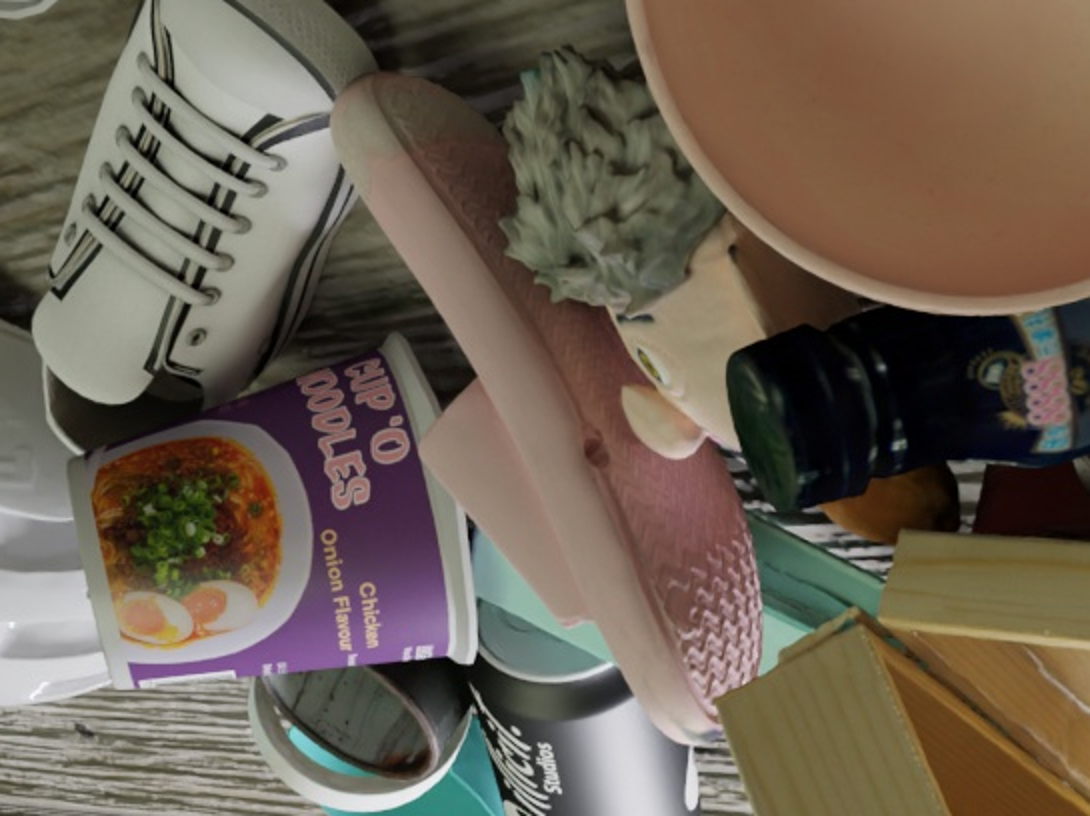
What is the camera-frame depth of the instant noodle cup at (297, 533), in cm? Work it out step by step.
Opposite edges: (86, 579), (460, 510)
Actual span across the line of sight ≈ 13.3 cm
Span in the image = sqrt((460 - 86)^2 + (579 - 510)^2) = 380 px
Focal length ≈ 1840 px
Distance = focal length * actual span / span in the image = 1840 * 13.3 / 380 = 64.4 cm
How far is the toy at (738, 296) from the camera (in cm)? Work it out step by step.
Opposite edges: (524, 84), (956, 529)
Actual span across the line of sight ≈ 16.8 cm
Span in the image = sqrt((956 - 524)^2 + (529 - 84)^2) = 620 px
Distance = focal length * actual span / span in the image = 1840 * 16.8 / 620 = 49.9 cm
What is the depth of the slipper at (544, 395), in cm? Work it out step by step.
Opposite edges: (336, 98), (738, 688)
Actual span across the line of sight ≈ 21.1 cm
Span in the image = sqrt((738 - 336)^2 + (688 - 98)^2) = 714 px
Distance = focal length * actual span / span in the image = 1840 * 21.1 / 714 = 54.4 cm
